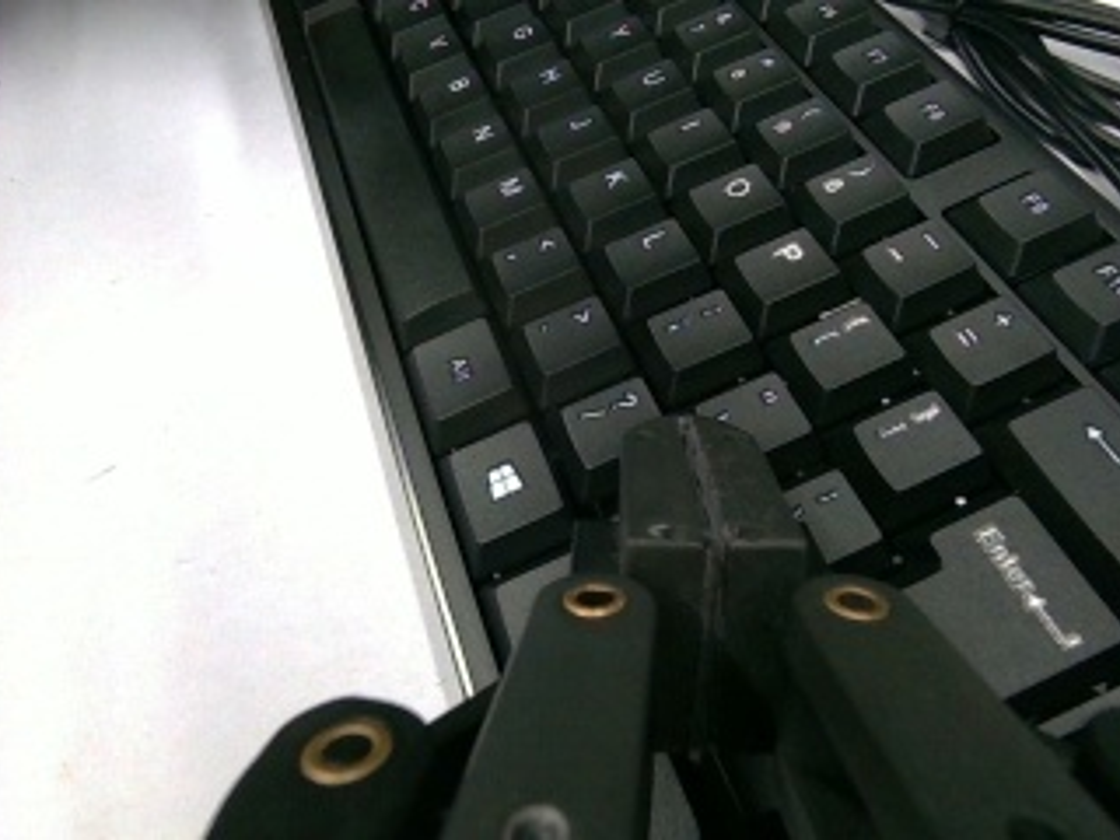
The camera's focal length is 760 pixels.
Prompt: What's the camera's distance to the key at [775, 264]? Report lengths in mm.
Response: 130 mm from the camera.

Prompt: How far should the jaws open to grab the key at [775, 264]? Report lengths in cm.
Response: About 1.7 cm.

